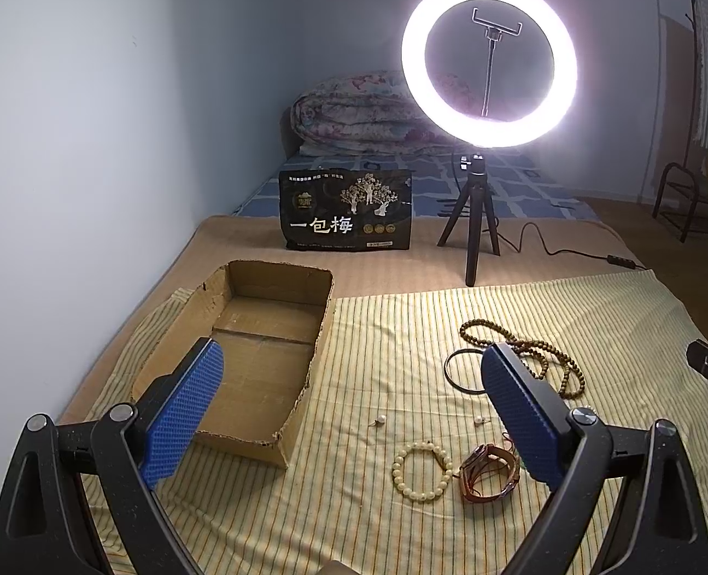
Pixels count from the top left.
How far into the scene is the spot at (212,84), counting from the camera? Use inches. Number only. 25.2
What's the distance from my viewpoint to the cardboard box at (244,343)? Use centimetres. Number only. 41.3
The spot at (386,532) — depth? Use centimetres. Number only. 23.5
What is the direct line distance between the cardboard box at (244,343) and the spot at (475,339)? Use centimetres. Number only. 29.4
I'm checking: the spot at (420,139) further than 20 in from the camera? yes
